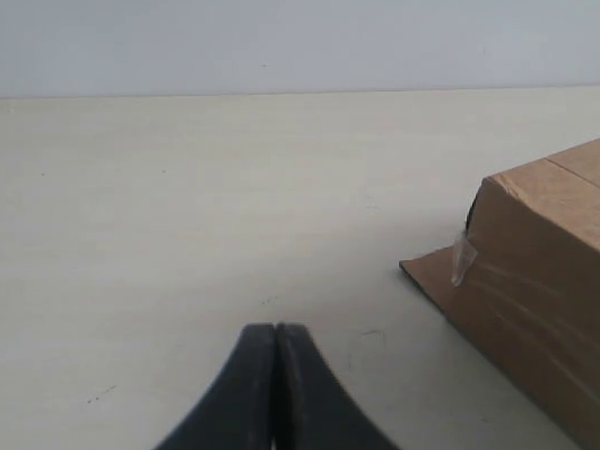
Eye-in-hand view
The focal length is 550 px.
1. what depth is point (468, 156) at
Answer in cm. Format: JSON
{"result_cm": 53.8}
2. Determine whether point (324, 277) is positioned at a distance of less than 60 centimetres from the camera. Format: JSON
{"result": true}
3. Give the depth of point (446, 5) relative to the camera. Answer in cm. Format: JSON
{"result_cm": 61.1}
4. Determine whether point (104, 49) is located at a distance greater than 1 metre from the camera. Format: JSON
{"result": false}
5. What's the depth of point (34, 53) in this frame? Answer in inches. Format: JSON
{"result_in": 24.1}
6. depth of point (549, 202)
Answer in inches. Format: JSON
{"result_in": 11.3}
